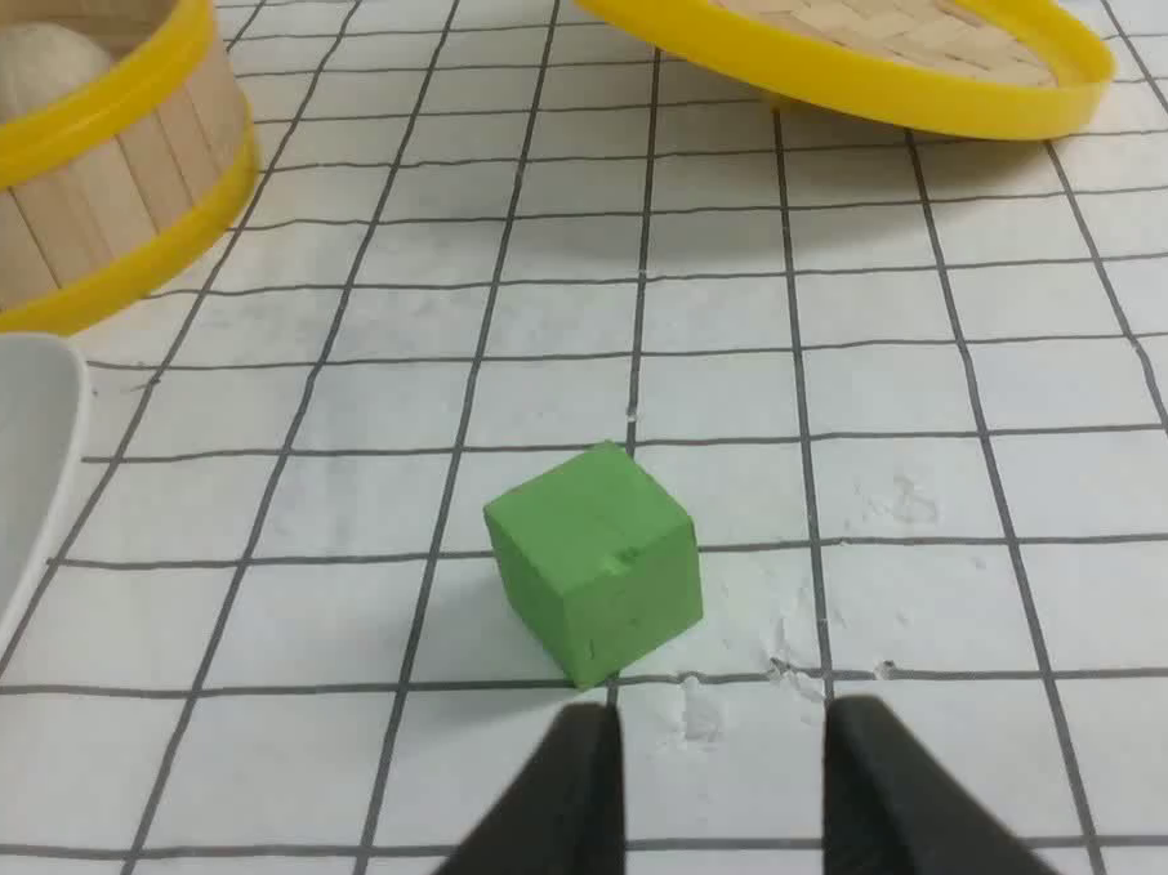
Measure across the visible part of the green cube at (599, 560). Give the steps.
Physical size ≈ 4.8 cm
Opposite edges: (543, 473), (657, 648)
Size in the image = √((657 - 543)² + (648 - 473)²) = 209 px
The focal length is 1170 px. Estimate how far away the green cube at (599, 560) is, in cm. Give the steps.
Depth = focal length · physical size / size in the image = 1170 · 4.8 / 209 = 26.9 cm
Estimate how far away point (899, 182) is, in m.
0.42
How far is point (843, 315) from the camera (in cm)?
36.5
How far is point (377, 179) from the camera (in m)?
0.45
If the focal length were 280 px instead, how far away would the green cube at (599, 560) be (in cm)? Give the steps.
Depth = focal length · physical size / size in the image = 280 · 4.8 / 209 = 6.4 cm
